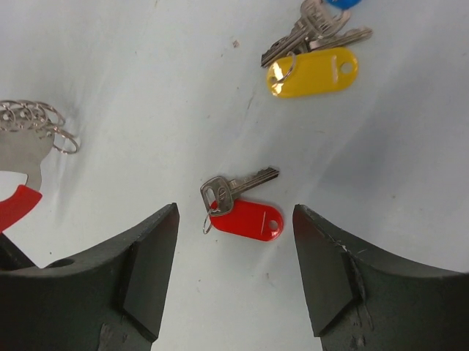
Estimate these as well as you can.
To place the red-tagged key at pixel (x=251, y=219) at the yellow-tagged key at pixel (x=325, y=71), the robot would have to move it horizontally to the right in the image.
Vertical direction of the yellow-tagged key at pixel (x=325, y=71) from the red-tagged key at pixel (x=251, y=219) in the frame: up
